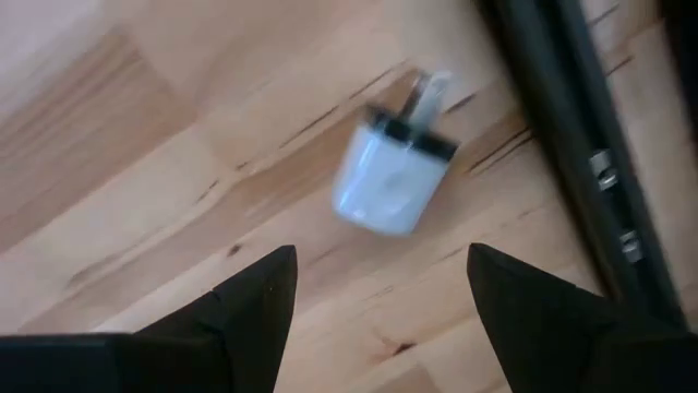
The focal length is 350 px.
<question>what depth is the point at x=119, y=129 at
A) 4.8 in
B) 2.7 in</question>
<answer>A</answer>
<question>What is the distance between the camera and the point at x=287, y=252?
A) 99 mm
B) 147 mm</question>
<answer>A</answer>
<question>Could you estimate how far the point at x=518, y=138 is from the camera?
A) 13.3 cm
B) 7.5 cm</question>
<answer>A</answer>
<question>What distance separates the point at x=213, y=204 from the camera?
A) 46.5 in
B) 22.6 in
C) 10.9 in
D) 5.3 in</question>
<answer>D</answer>
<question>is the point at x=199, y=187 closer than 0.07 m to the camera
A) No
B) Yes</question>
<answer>A</answer>
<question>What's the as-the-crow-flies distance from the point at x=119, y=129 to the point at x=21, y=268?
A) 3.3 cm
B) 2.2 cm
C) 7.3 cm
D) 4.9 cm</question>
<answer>C</answer>
